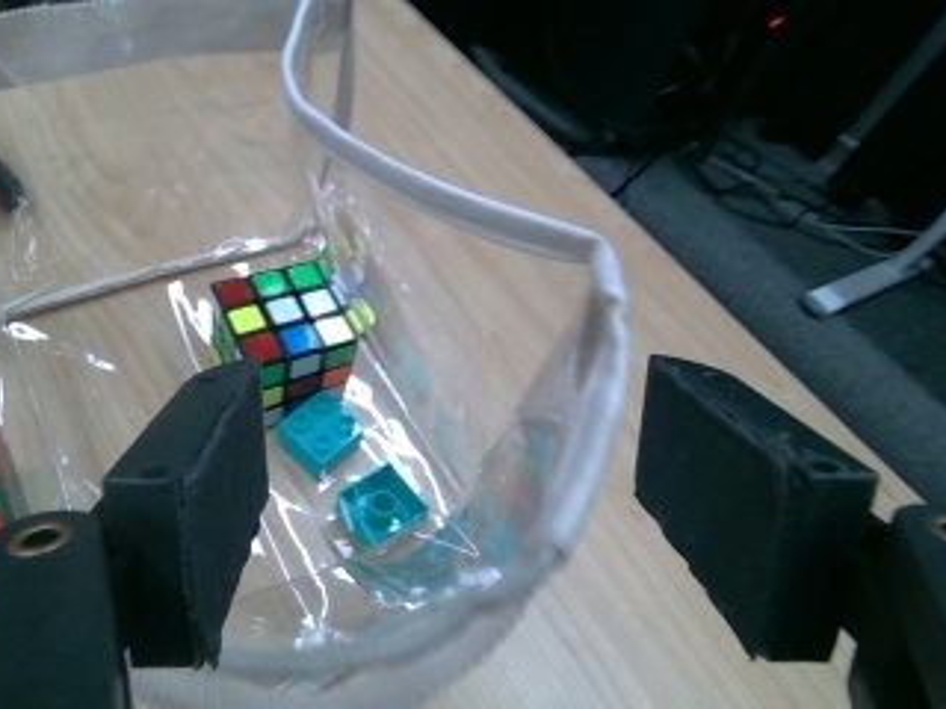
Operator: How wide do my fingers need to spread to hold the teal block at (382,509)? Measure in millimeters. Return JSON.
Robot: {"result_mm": 35}
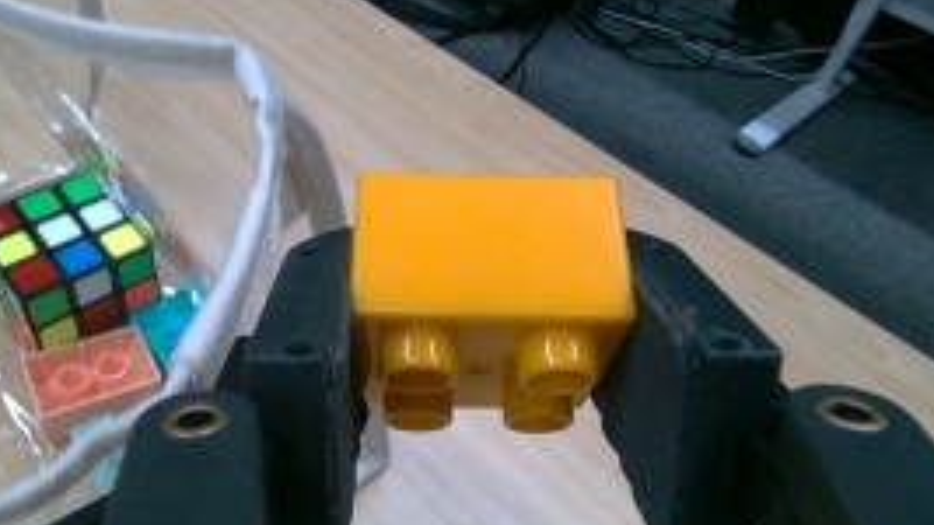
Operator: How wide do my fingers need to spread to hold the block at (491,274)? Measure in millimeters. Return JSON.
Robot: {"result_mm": 30}
